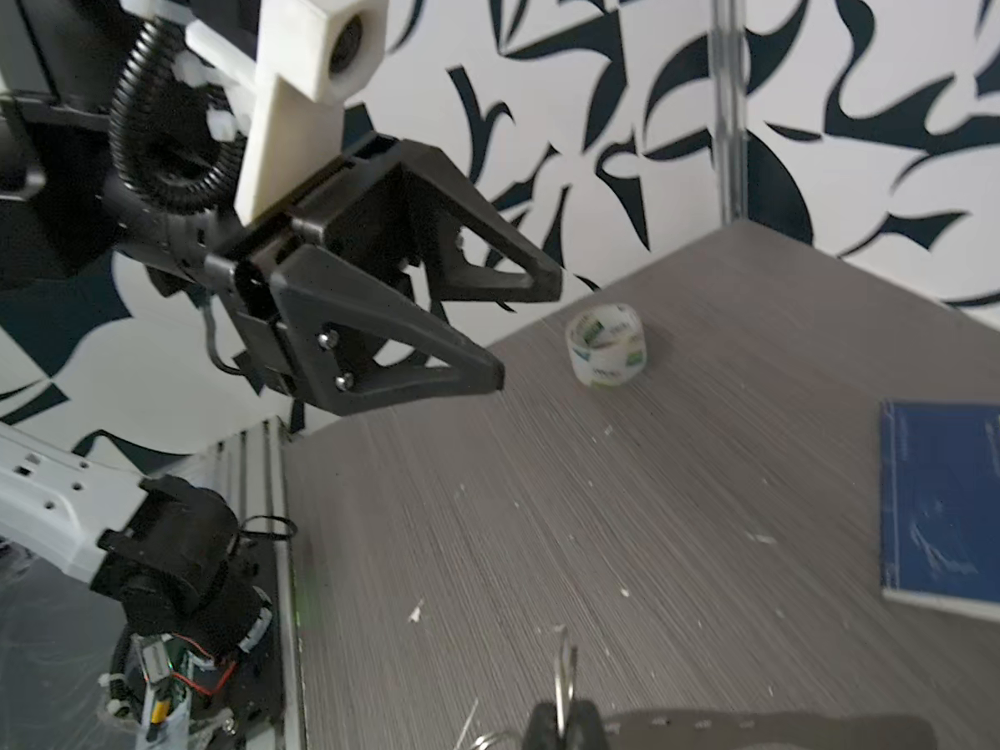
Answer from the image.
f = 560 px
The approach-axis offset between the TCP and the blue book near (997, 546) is 24 cm.
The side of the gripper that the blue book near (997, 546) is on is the right.
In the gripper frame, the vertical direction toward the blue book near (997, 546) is down.
